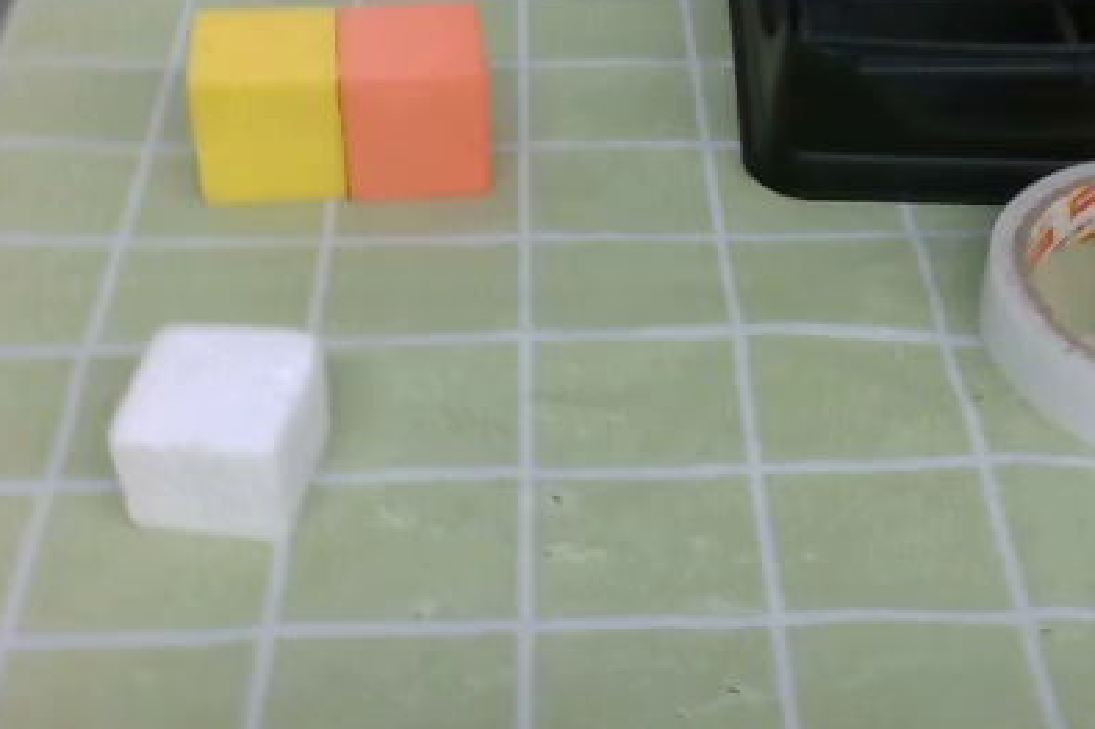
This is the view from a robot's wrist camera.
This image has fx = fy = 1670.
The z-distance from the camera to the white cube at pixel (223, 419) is 29.6 centimeters.
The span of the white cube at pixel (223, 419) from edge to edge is 4.1 centimeters.
